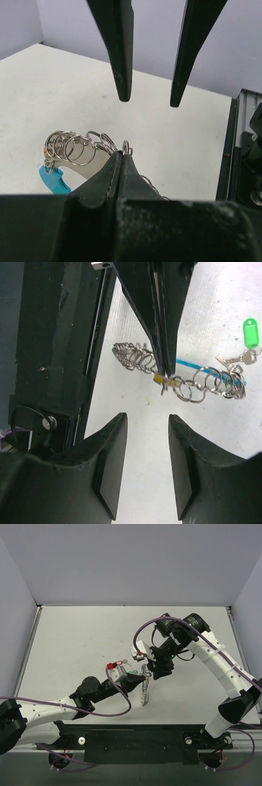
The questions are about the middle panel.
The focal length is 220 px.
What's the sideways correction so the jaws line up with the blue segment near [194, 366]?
Estimate: 7.7 centimetres right.
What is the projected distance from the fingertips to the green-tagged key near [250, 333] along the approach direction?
Estimated 22.2 centimetres.
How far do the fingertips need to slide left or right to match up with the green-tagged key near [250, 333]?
Around 16.7 centimetres right.
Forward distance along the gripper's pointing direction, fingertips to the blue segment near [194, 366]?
19.7 centimetres or so.
